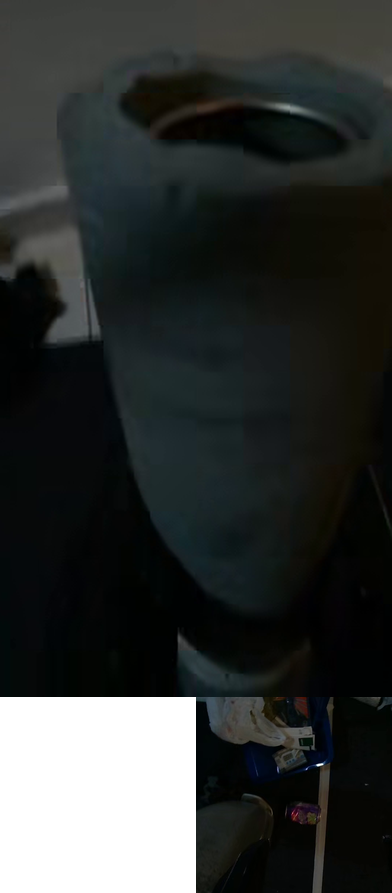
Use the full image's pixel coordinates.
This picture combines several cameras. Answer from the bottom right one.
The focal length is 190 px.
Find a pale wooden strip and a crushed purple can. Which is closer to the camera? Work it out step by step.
Pale wooden strip: at (321, 840), depth ≈ 62.7 cm
Crushed purple can: at (302, 813), depth ≈ 56.7 cm
Comparison: 56.7 < 62.7
Closer to the camera: crushed purple can
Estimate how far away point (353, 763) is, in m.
0.602
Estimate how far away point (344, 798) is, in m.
0.613
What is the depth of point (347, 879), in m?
0.644
